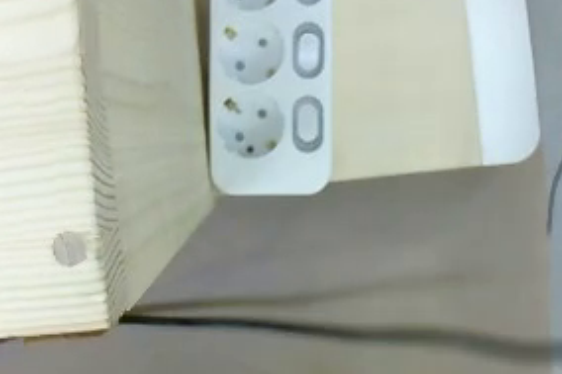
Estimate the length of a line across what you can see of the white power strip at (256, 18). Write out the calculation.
Physical span: about 6.8 cm
Edge pixels: (210, 18), (331, 18)
Span in pixels = 331 - 210 = 121 px
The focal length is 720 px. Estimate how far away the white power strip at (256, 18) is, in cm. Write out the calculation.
Depth = focal length * physical span / span in pixels = 720 * 6.8 / 121 = 40.5 cm
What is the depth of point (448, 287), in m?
0.509
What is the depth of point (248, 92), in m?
0.391
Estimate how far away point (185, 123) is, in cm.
31.6
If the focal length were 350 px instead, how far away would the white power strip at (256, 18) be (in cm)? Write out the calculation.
Depth = focal length * physical span / span in pixels = 350 * 6.8 / 121 = 19.7 cm
